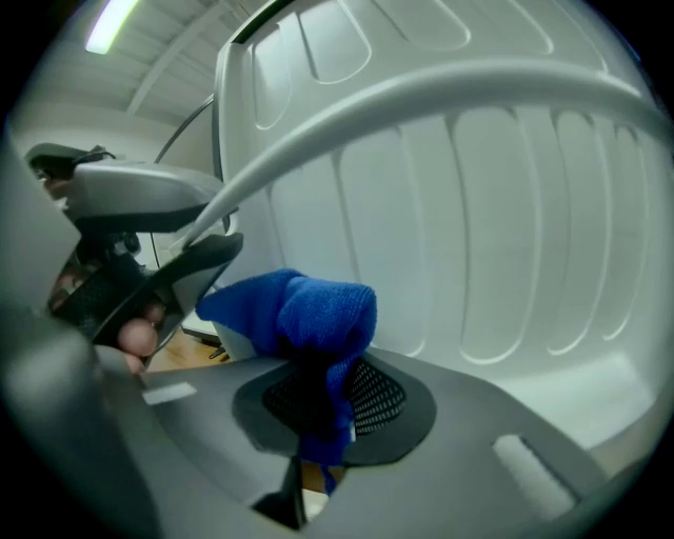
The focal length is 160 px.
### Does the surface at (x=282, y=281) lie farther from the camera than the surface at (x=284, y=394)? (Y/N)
Y

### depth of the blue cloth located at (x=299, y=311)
It's roughly 8.2cm from the lens.

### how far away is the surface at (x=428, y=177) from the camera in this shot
It's roughly 6.4cm from the lens.

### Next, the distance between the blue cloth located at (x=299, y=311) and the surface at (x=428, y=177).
roughly 9.4cm

